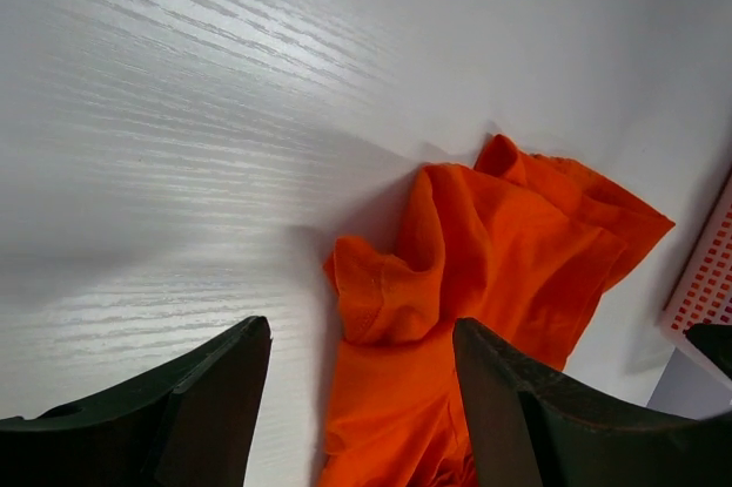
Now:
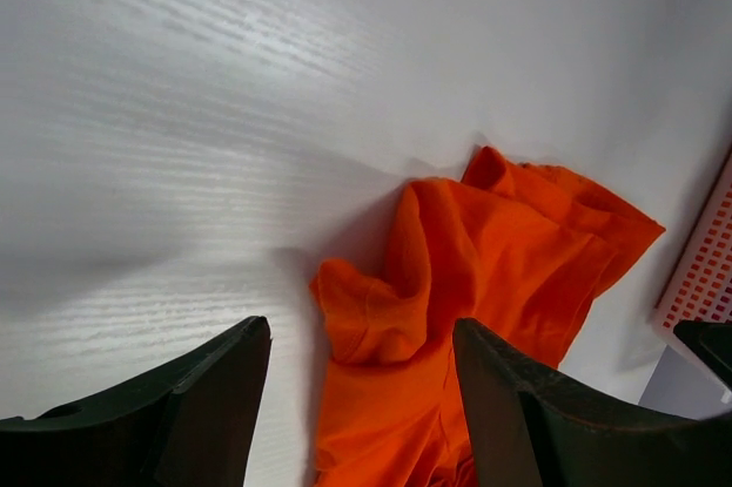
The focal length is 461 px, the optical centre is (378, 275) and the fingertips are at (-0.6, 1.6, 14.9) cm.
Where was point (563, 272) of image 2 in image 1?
[573, 264]
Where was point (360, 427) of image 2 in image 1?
[370, 410]
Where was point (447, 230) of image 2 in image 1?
[459, 214]
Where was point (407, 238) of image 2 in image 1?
[421, 219]
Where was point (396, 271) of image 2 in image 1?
[411, 249]
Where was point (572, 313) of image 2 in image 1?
[581, 307]
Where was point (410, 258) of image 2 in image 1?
[424, 238]
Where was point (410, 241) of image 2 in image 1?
[424, 221]
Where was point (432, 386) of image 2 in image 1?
[444, 369]
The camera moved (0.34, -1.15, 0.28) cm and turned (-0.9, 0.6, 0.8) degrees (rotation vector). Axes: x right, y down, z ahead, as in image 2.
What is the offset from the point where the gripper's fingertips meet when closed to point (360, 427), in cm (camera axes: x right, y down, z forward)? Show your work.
Same point in image 1: (370, 410)
Lens distortion: small
With the camera's turn undone = (370, 410) rotated by (0.9, -0.6, -0.8) degrees = (367, 402)
Shift in y = 402 - 427 = -25 px
Pixels from centre = 402 - 275 = 127 px
Depth = (focal length * move down - pixels from centre * move ahead) / shift = (461 * (-1.15) - 127 * 0.28) / (-25) = (-530.15 - 35.56) / (-25) = -565.71 / (-25) = 22.6 cm
Right of the camera = (x - centre x) * depth / focal length = (360 - 378) * 22.6 / 461 = -0.9 cm
Down from the camera = (y - centre y) * depth / focal length = (427 - 275) * 22.6 / 461 = 7.5 cm
From the fingertips = (right, down, depth) - fingertips = (-0.9, 7.5, 22.6) - (-0.6, 1.6, 14.9) = (-0.3, 5.9, 7.7) cm
Would the fingertips close on that exact spot? no
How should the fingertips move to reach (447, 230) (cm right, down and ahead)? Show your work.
Same point in image 1: (459, 214)
Lens distortion: small
With the camera's turn undone = (459, 214) rotated by (0.9, -0.6, -0.8) degrees = (453, 206)
Shift in y = 206 - 230 = -24 px
Pixels from centre = 206 - 275 = -69 px
Depth = (focal length * move down - pixels from centre * move ahead) / shift = (461 * (-1.15) - (-69) * 0.28) / (-24) = (-530.15 - (-19.32)) / (-24) = -510.83 / (-24) = 21.3 cm
Right of the camera = (x - centre x) * depth / focal length = (447 - 378) * 21.3 / 461 = 3.2 cm
Down from the camera = (y - centre y) * depth / focal length = (230 - 275) * 21.3 / 461 = -2.1 cm
From the fingertips = (right, down, depth) - fingertips = (3.2, -2.1, 21.3) - (-0.6, 1.6, 14.9) = (3.8, -3.7, 6.4) cm
Would the fingertips close on that exact spot? no
